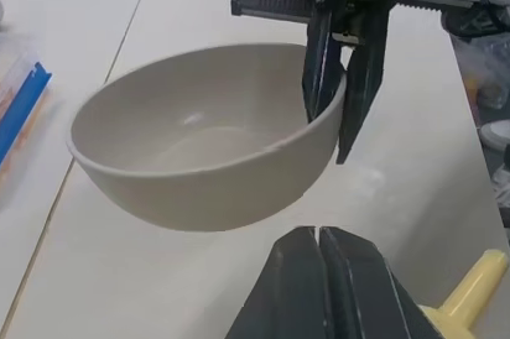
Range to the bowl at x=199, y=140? 27.8 cm from the camera.
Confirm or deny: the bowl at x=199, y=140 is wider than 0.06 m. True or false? True
